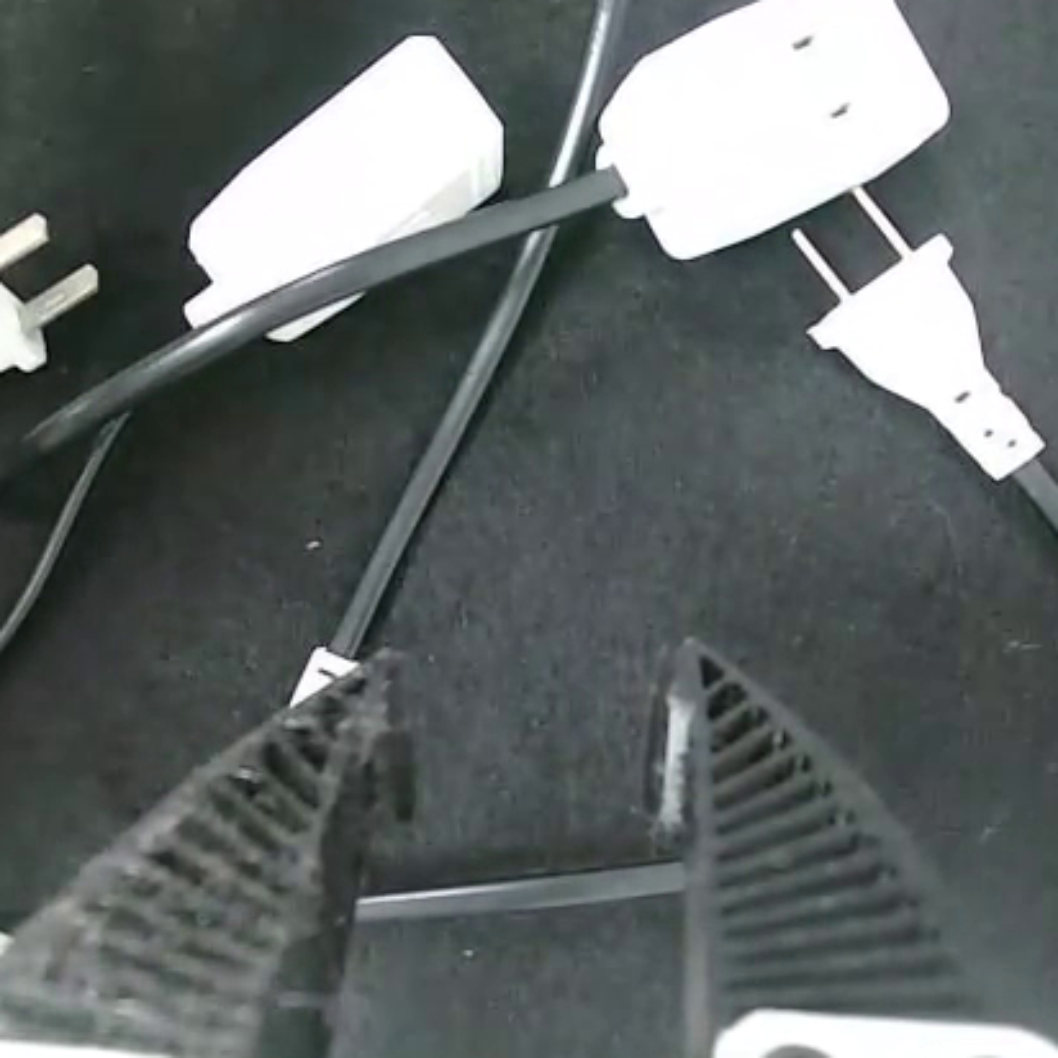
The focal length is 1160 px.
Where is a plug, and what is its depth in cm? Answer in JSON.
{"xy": [925, 332], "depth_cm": 18.7}
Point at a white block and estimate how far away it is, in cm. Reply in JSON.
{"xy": [350, 186], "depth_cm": 17.4}
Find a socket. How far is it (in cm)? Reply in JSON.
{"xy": [779, 109], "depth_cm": 17.6}
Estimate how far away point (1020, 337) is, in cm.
19.7
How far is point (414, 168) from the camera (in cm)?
17.5
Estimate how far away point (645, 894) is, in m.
0.195
